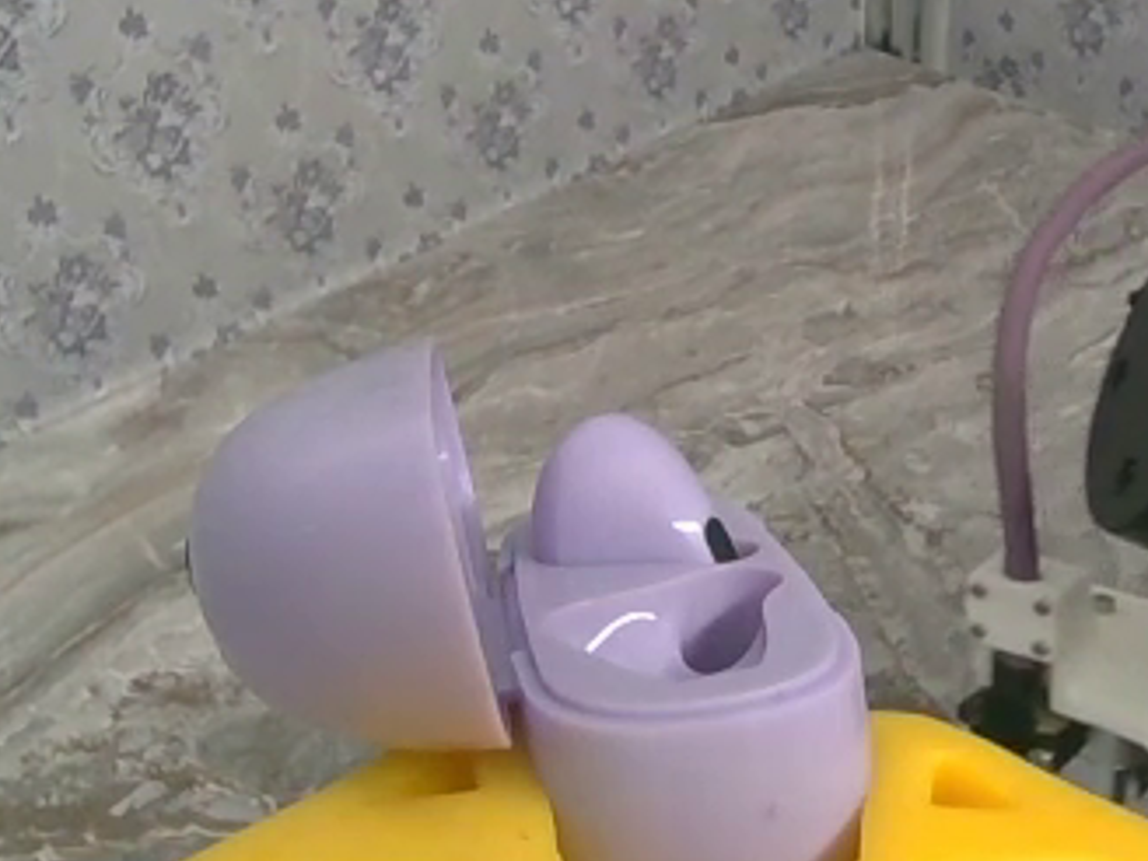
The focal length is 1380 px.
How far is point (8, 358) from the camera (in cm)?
58.3
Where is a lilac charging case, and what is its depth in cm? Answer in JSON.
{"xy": [680, 691], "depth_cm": 7.5}
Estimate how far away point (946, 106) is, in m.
0.80
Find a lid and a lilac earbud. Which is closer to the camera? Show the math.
Lid: pixel (337, 554), depth ≈ 7.3 cm
Lilac earbud: pixel (617, 491), depth ≈ 9.9 cm
Compare the depths: 7.3 < 9.9
Answer: lid
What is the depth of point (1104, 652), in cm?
28.6
